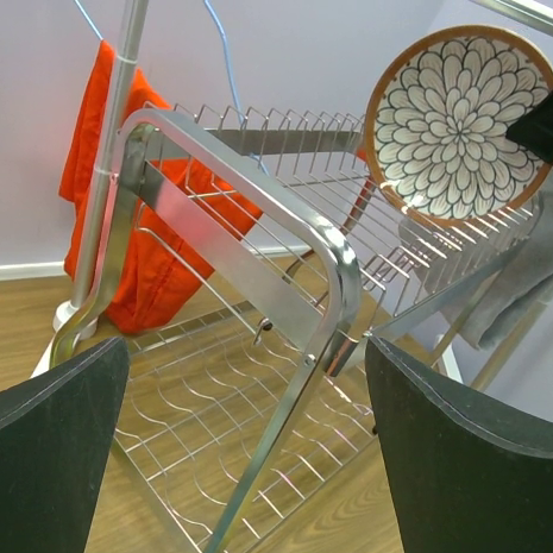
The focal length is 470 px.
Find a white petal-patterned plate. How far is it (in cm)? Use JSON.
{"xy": [445, 104], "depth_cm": 49.8}
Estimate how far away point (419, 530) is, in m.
0.102
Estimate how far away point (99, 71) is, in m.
0.532
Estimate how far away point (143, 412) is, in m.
0.603
